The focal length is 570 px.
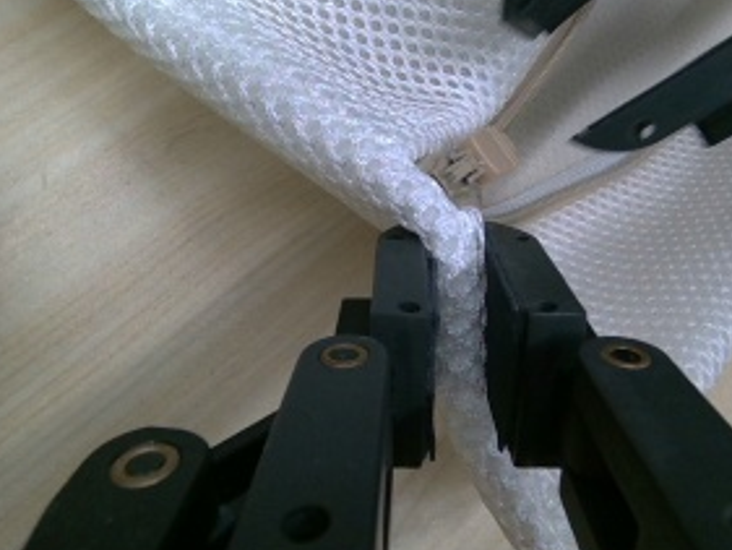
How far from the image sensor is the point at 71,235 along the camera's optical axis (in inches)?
5.28

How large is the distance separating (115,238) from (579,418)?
0.111m

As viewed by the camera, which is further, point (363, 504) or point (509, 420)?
point (509, 420)

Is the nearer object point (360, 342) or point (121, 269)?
point (360, 342)

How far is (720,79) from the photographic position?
0.090m

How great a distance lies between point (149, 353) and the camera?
5.19 inches

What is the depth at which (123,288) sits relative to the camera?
0.134 meters

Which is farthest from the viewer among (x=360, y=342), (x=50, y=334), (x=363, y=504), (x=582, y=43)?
(x=582, y=43)

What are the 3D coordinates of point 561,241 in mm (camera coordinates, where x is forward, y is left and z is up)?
(154, -55, 9)

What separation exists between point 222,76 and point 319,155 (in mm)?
22

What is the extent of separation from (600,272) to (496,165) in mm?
41

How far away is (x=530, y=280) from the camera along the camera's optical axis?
0.082 m

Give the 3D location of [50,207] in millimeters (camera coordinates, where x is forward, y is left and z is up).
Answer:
(135, 71, 15)

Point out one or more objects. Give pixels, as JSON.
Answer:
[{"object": "mesh", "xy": [457, 311]}]

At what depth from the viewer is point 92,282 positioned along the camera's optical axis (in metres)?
0.133

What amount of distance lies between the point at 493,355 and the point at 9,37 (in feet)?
0.451

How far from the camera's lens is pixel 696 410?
58mm

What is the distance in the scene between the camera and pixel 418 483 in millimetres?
139
